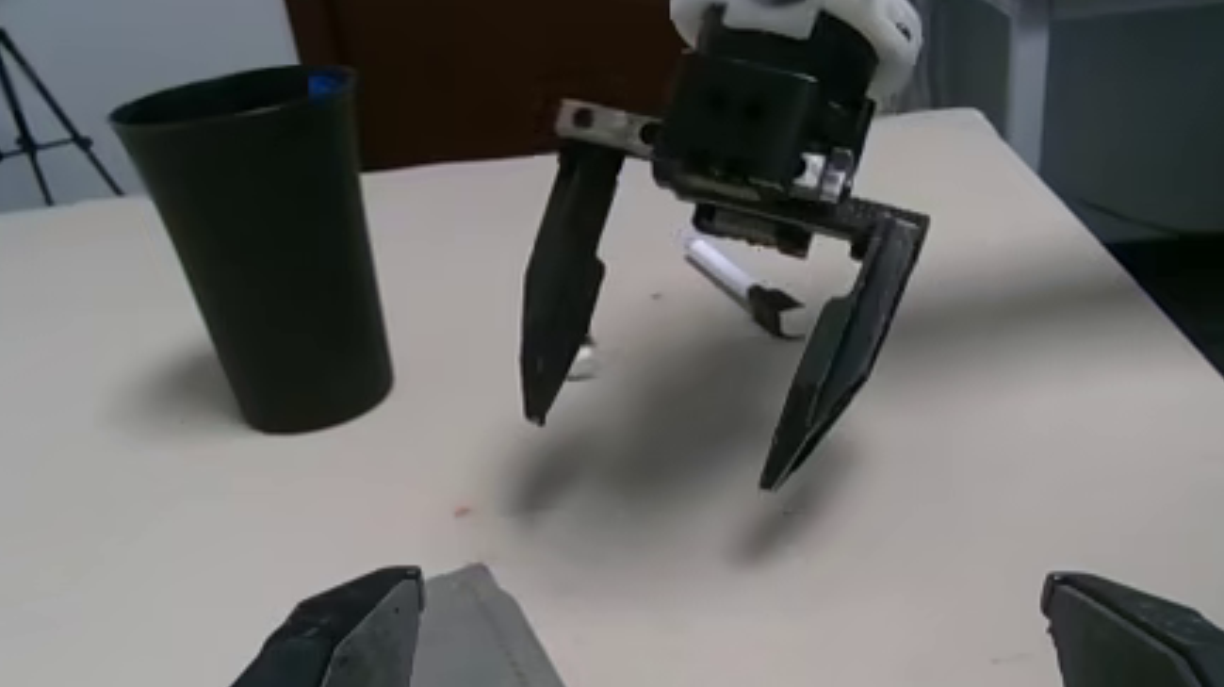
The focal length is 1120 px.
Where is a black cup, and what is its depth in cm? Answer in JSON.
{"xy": [244, 159], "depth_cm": 34.5}
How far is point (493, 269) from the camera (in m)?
0.524
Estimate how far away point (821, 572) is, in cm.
29.5
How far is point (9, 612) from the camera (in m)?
0.327
